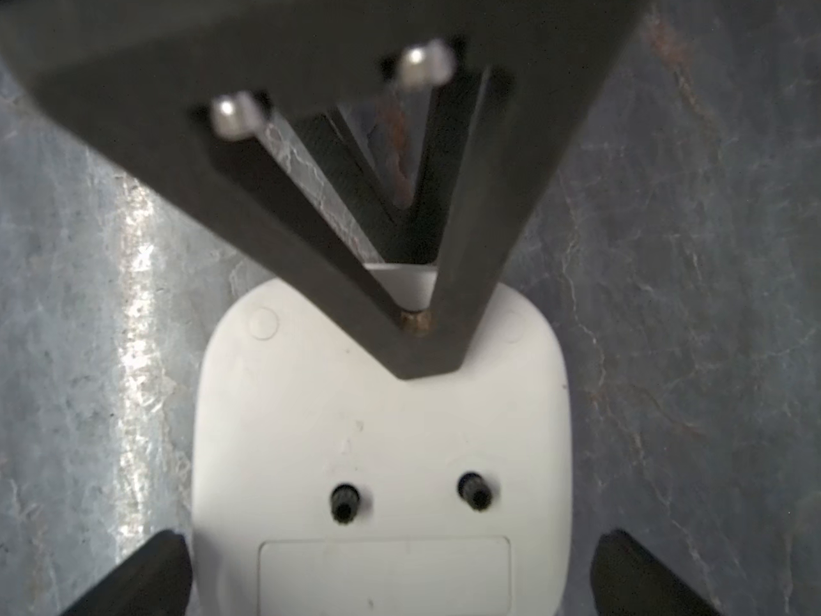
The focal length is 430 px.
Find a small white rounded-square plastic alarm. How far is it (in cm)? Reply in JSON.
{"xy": [407, 570], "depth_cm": 9.6}
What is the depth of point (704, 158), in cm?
14.9
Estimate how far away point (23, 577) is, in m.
0.130
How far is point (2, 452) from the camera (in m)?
0.131
